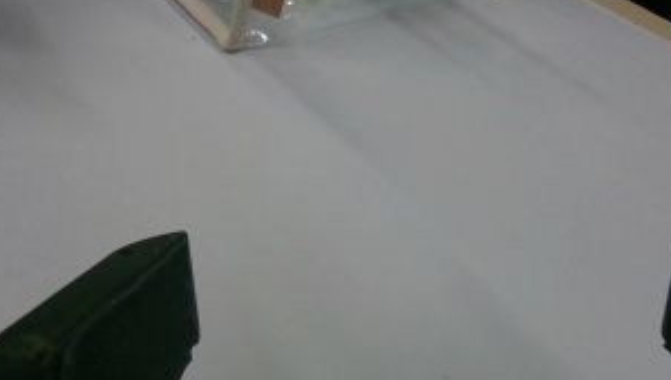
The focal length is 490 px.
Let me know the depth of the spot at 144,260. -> ~78 mm
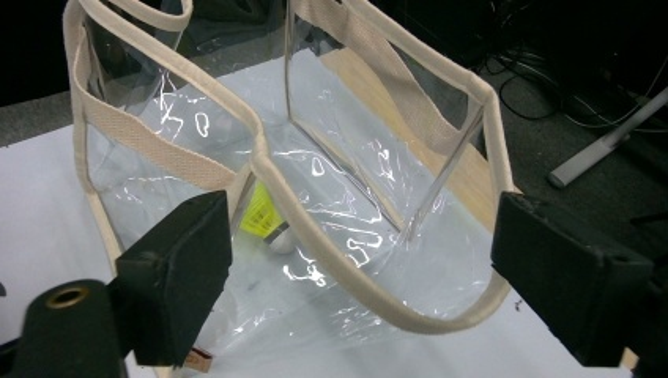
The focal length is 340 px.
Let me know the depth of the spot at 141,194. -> ~332 mm
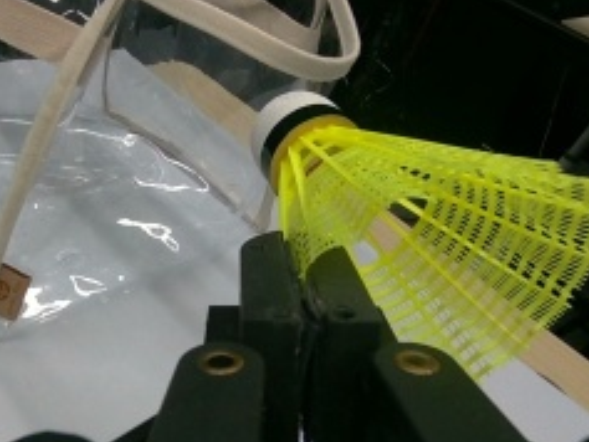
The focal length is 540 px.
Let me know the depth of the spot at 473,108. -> ~1784 mm
